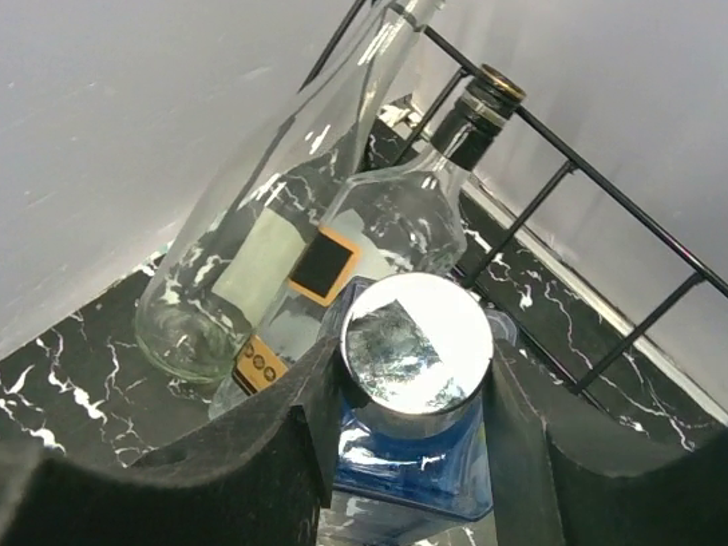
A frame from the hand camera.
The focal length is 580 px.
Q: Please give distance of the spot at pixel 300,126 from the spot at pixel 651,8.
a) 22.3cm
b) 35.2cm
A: a)
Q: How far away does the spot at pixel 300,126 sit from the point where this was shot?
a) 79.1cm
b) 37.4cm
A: b)
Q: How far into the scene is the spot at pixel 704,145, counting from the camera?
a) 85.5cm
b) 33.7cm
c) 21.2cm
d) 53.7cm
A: b)
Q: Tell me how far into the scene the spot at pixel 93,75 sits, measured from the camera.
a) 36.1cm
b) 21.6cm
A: a)
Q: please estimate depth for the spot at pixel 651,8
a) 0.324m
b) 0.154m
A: a)
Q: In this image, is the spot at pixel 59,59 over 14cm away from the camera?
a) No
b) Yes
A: b)
